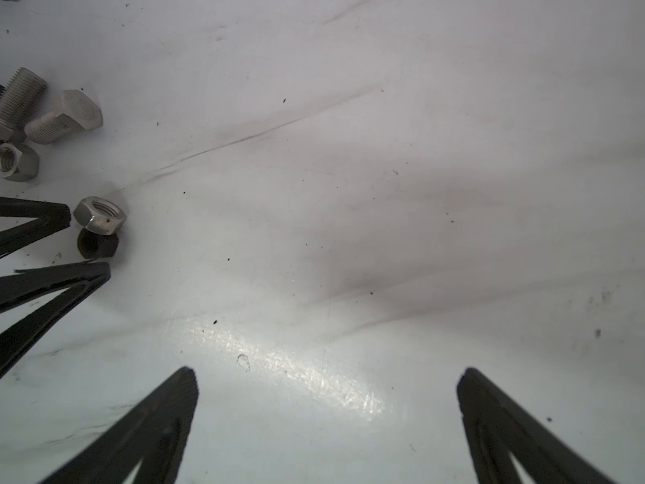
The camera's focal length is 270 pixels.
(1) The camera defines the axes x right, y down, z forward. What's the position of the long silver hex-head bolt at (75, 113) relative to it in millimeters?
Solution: [-165, -71, 177]
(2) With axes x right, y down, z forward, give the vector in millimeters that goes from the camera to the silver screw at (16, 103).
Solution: [-223, -85, 193]
